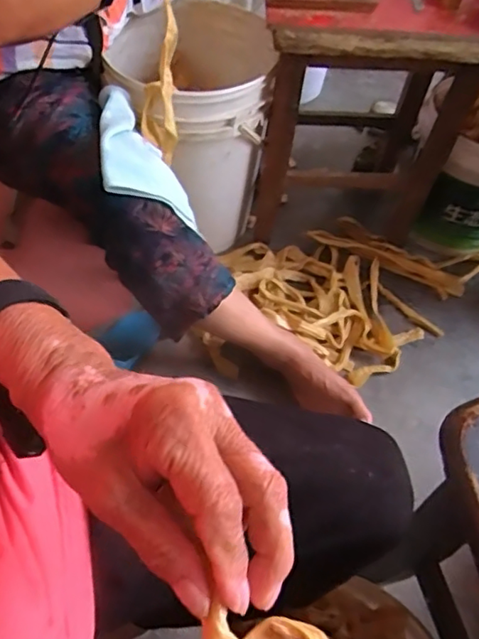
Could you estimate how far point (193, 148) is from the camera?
87.5 centimetres

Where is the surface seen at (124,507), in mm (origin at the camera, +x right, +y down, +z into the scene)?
(-46, 74, 218)

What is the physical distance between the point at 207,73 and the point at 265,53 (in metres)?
0.134

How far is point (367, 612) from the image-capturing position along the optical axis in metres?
0.576

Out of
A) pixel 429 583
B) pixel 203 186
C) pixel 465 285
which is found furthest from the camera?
pixel 465 285

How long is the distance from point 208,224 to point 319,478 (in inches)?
27.23

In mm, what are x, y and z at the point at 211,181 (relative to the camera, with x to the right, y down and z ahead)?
(-50, -238, 947)

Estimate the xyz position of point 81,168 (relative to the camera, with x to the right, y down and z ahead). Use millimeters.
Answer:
(-194, -186, 660)

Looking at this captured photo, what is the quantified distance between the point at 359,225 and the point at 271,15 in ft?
1.548

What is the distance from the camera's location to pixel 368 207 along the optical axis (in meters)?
1.199

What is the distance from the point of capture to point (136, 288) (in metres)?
0.758

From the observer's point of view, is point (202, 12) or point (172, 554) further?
point (202, 12)

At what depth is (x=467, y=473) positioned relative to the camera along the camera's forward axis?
0.433m

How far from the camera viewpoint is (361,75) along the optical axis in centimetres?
154.0

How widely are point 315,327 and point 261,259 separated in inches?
9.08

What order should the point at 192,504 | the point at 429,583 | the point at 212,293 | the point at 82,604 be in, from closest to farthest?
1. the point at 192,504
2. the point at 82,604
3. the point at 429,583
4. the point at 212,293

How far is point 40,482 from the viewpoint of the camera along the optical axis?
0.350 meters

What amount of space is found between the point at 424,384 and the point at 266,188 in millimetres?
462

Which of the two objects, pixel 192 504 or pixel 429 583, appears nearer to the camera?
pixel 192 504

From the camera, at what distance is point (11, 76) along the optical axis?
769mm

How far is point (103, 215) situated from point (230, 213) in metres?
0.409

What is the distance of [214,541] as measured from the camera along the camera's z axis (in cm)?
20.9

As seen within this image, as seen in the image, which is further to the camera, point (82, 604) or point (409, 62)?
point (409, 62)
